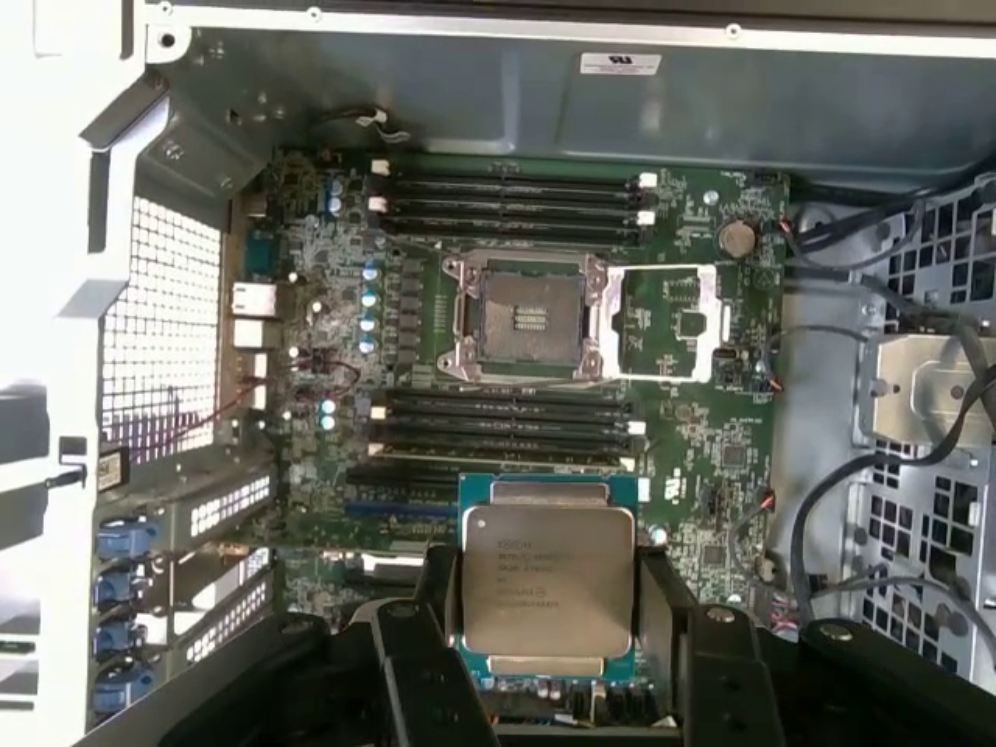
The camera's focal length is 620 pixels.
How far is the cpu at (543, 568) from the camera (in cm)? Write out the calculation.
Real span ≈ 5.0 cm
Opposite edges: (541, 674), (545, 474)
Span in pixels = √((545 − 541)² + (674 − 474)²) = 200 px
Distance = focal length × real span ÷ span in pixels = 620 × 5.0 ÷ 200 = 15.5 cm
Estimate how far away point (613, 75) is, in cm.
24.9
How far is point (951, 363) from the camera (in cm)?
26.8
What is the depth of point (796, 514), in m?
0.37
